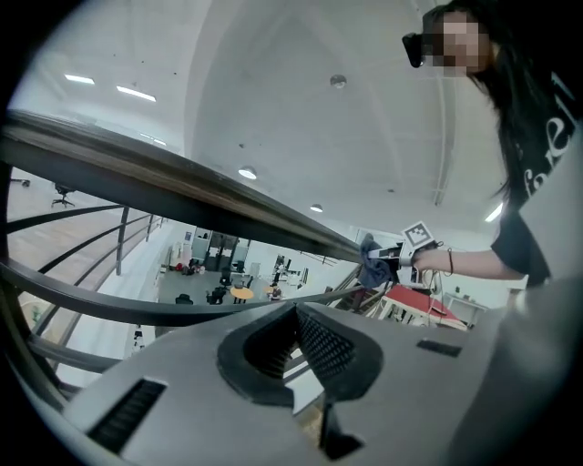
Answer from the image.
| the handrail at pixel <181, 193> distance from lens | 0.16 m |
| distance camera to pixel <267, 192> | 7.22 m |
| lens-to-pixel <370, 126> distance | 2.28 m |
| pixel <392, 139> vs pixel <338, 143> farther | pixel <338, 143> |
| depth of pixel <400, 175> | 3.18 m |
